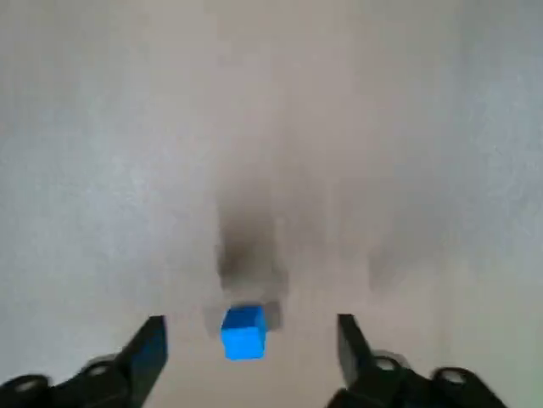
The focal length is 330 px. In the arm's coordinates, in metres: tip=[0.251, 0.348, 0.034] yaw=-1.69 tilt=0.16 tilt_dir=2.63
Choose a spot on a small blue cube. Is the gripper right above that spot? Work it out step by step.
Small blue cube: pixel (243, 325)
Where the gripper would land: (261, 286)
Offset right in the picture: about -0.007 m
Offset up in the picture: about -0.009 m
Picture right, in the arm's axes = (cos(yaw), sin(yaw)) = (cos(-1.69), sin(-1.69)) = (-0.119, -0.993)
Picture up, in the arm's axes = (-sin(yaw), cos(yaw)) = (0.993, -0.119)
Move = offset right * picture right + offset up * picture up = -0.007 * (-0.119, -0.993) + (-0.009) * (0.993, -0.119) = (-0.008, 0.008) m
New position = tip + move = (0.251, 0.348) + (-0.008, 0.008) = (0.243, 0.356) m
Length of the move = sqrt((-0.008)^2 + 0.008^2) = 0.011 m
Lined up (within 0.02 m)? 0.011 < 0.02, so yes
